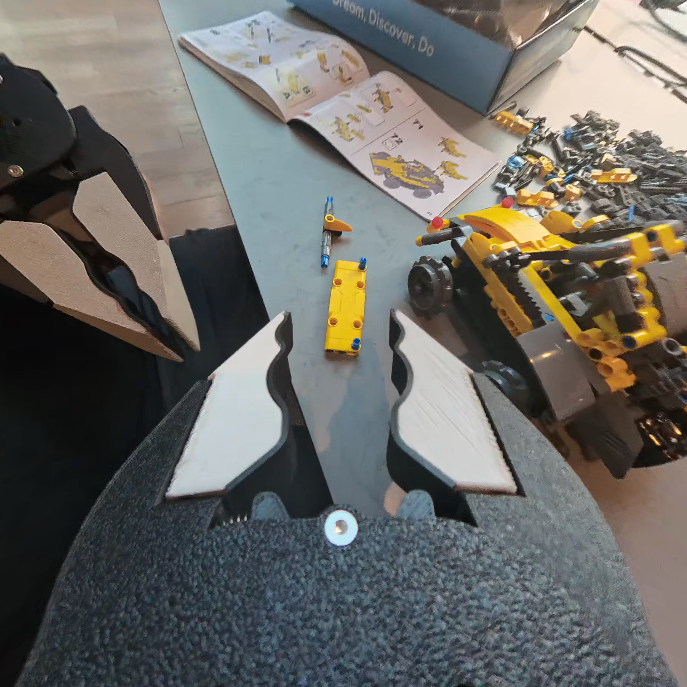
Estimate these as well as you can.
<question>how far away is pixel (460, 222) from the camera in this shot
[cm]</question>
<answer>21.0</answer>
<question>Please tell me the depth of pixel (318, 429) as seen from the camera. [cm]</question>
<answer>17.1</answer>
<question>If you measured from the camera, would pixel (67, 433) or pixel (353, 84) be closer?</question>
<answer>pixel (67, 433)</answer>
